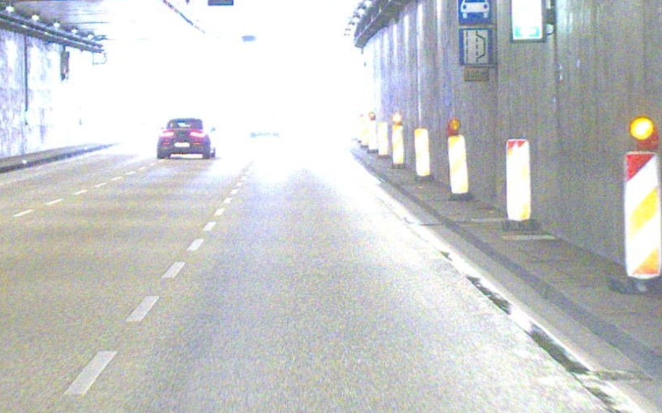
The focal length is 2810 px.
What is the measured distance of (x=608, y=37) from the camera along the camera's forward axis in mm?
30677

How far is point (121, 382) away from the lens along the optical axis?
1675 centimetres

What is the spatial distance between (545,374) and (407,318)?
491 cm

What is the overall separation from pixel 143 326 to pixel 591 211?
41.9 ft

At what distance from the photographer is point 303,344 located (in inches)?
761

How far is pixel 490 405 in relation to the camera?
1532 centimetres

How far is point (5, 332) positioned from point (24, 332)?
0.14 meters

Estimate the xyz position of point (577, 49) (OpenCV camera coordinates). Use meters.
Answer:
(3.04, -1.94, 34.79)

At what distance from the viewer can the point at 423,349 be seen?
1901 centimetres

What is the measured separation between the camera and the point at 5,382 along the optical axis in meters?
16.5

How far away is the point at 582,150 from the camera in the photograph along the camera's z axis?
1356 inches

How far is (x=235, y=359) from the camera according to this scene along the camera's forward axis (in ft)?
59.8

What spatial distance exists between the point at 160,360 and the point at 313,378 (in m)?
1.52

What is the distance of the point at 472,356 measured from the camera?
18570 mm

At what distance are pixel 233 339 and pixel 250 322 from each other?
175cm

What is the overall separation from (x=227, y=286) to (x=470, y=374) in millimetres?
8395

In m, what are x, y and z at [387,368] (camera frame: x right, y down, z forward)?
(0.35, 1.00, 17.56)

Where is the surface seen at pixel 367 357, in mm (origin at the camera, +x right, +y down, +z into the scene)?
(240, 980, 18301)
